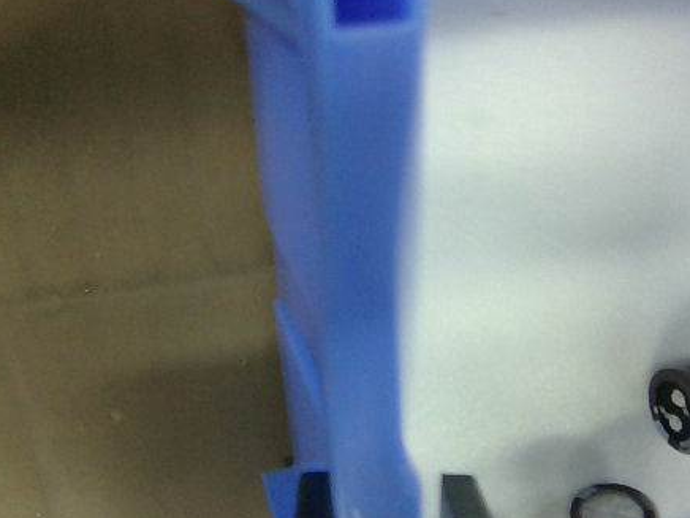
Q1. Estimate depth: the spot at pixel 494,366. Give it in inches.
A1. The depth is 11.2 in.

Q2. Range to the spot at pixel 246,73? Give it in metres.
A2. It's 0.230 m away.

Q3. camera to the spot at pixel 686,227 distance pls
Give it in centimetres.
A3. I'd estimate 27.9 cm.

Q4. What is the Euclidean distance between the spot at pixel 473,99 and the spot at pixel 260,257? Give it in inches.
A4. Around 3.5 in, point to point.

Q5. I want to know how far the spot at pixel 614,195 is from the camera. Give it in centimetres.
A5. Approximately 26.8 cm.

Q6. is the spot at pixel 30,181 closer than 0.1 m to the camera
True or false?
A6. false

